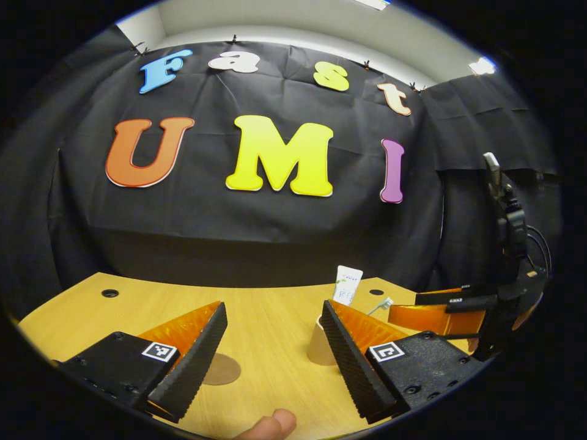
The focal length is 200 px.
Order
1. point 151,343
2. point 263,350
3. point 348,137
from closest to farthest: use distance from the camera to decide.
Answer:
point 151,343, point 263,350, point 348,137

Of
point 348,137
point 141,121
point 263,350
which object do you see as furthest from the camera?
point 348,137

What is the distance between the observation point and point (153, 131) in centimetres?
44.8

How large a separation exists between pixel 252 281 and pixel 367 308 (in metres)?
0.370

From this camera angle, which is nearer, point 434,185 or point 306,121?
point 306,121

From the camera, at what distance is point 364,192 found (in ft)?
2.258

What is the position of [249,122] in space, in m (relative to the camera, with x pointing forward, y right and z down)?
(0.570, -0.142, -0.373)

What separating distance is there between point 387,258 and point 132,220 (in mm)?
943

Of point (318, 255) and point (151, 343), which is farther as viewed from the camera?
point (318, 255)

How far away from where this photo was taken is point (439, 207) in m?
0.814

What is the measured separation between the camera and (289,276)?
2.080 ft

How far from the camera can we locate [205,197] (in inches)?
20.66

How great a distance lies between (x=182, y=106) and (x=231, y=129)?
0.219 m

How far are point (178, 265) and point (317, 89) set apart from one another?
3.021 ft

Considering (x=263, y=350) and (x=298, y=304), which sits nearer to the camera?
(x=263, y=350)

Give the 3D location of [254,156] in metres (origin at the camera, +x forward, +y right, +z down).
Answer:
(0.579, -0.119, -0.228)

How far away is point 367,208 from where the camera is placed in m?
0.694

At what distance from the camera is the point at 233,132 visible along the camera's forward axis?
55.7 cm

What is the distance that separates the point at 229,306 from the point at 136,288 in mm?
286

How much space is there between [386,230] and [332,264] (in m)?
0.283

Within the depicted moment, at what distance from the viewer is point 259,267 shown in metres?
0.598

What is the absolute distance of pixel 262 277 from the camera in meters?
0.602

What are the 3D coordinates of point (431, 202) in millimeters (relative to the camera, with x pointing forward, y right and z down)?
(806, 703, -103)
